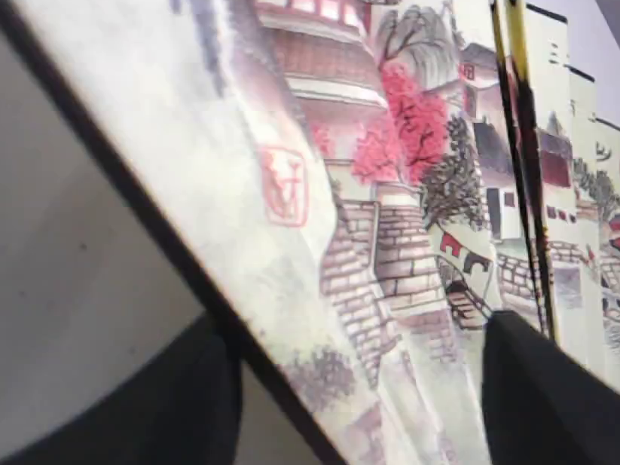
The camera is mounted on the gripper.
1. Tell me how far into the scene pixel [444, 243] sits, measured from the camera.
0.226 m
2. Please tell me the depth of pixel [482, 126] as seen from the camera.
0.268 m
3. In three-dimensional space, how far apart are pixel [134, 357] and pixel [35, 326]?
0.022 m
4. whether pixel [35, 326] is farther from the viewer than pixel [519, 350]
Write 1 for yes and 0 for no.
1
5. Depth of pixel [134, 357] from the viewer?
0.143 m
